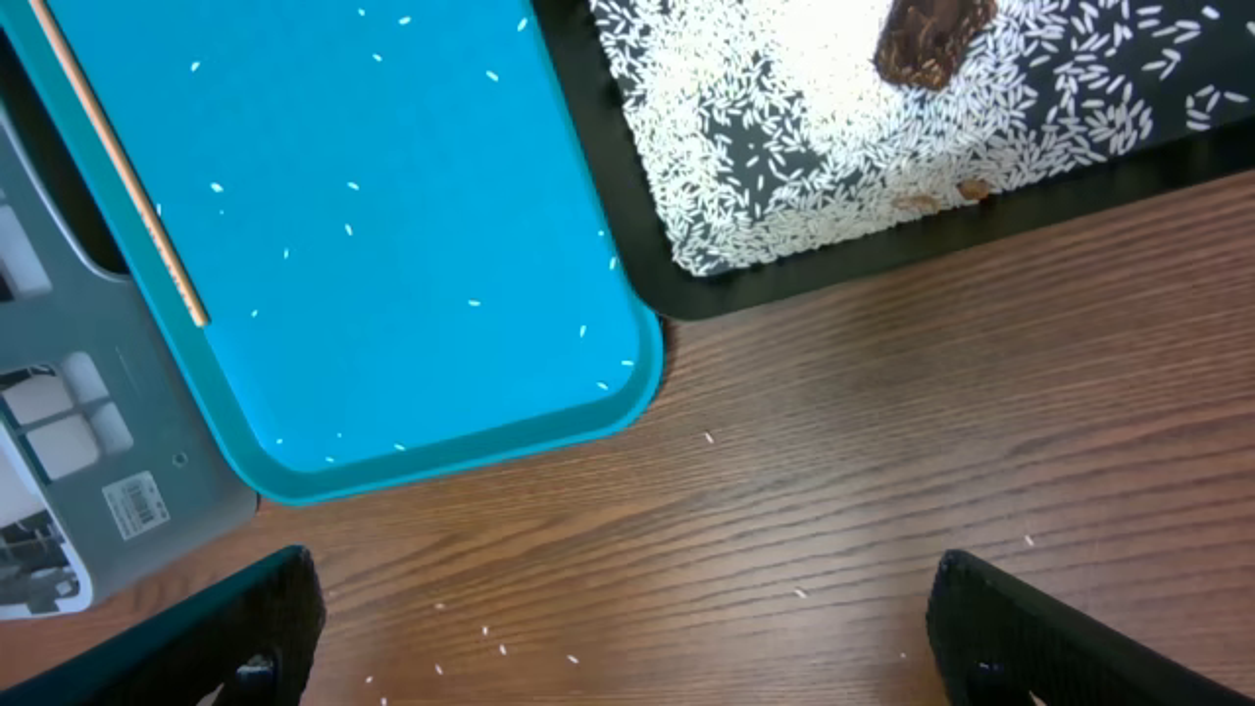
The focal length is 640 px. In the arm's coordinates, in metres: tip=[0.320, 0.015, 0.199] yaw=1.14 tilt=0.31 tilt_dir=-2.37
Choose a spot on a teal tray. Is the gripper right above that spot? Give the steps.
Teal tray: pixel (428, 342)
Going straight down, the gripper lands at: (753, 299)
Error right in the picture ≈ -0.170 m
Error up in the picture ≈ -0.040 m
Picture right, in the arm's axes = (cos(yaw), sin(yaw)) = (cos(1.14), sin(1.14)) = (0.418, 0.909)
Picture up, in the arm's axes = (-sin(yaw), cos(yaw)) = (-0.909, 0.418)
Move = error right · picture right + error up · picture up = -0.170 · (0.418, 0.909) + (-0.040) · (-0.909, 0.418) = (-0.035, -0.171) m
Target = tip + move = (0.320, 0.015) + (-0.035, -0.171) = (0.285, -0.156) m
Length of the move = √((-0.035)² + (-0.171)²) = 0.175 m
Lined up (within 0.02 m)? 0.175 ≥ 0.02, so no
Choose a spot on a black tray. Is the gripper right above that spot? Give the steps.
Black tray: pixel (1173, 165)
Going straight down, the gripper lands at: (753, 299)
Error right in the picture ≈ 0.138 m
Error up in the picture ≈ 0.057 m
Picture right, in the arm's axes = (cos(yaw), sin(yaw)) = (cos(1.14), sin(1.14)) = (0.418, 0.909)
Picture up, in the arm's axes = (-sin(yaw), cos(yaw)) = (-0.909, 0.418)
Move = error right · picture right + error up · picture up = 0.138 · (0.418, 0.909) + 0.057 · (-0.909, 0.418) = (0.006, 0.149) m
Target = tip + move = (0.320, 0.015) + (0.006, 0.149) = (0.326, 0.164) m
Length of the move = √(0.006² + 0.149²) = 0.149 m
Lined up (within 0.02 m)? 0.149 ≥ 0.02, so no
